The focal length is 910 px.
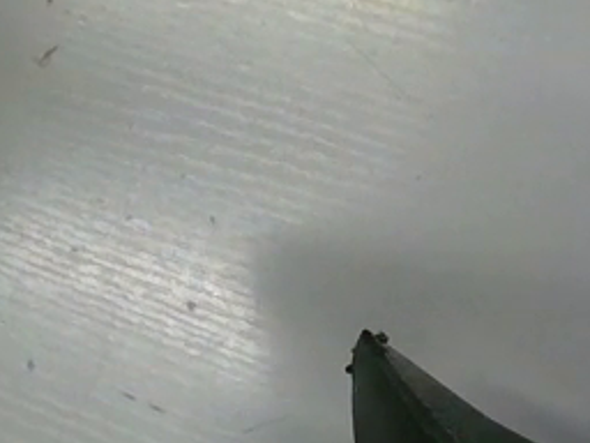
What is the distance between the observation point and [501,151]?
0.197m

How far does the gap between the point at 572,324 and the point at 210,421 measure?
85 mm

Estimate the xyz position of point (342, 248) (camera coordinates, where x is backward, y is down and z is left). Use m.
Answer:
(-0.207, 0.006, -0.010)

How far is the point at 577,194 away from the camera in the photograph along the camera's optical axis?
7.63 inches

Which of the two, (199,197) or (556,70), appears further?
(199,197)

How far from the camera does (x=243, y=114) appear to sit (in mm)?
213

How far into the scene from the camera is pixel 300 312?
0.210 meters

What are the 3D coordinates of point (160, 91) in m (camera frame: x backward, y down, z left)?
(-0.218, -0.031, 0.033)

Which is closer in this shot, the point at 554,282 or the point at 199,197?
the point at 554,282

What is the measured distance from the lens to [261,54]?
8.31 inches

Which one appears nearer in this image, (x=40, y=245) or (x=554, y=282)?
(x=554, y=282)

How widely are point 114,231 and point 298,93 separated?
0.057 metres

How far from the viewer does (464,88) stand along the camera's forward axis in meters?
0.199

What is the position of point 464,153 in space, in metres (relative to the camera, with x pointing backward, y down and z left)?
(-0.200, -0.014, -0.036)

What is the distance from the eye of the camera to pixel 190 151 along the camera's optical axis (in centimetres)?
21.7

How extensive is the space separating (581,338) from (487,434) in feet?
0.324

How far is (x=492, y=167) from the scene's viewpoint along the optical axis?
19.8 centimetres

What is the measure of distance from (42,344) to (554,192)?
0.129m

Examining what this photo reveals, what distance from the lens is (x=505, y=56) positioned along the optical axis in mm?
197
